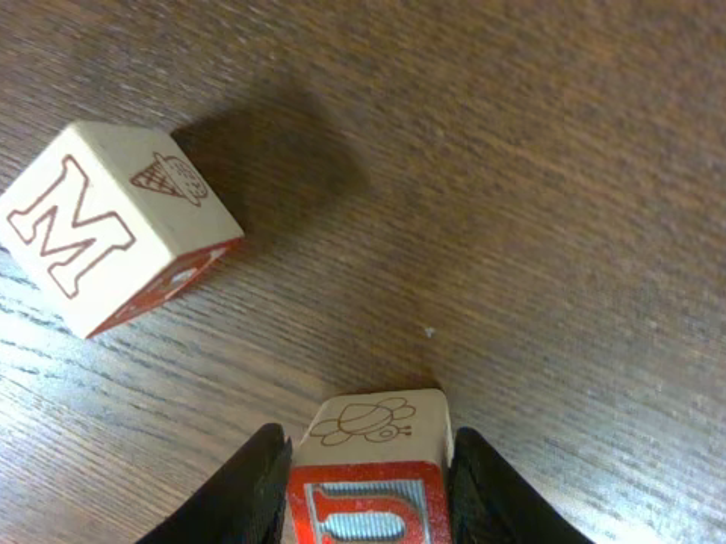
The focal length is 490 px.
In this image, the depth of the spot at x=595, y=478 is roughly 11cm.
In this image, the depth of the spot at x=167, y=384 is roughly 13cm.
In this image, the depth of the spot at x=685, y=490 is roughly 11cm.
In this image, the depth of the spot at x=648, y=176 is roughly 10cm.
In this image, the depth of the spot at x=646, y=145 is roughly 10cm.
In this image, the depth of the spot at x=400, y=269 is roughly 11cm.
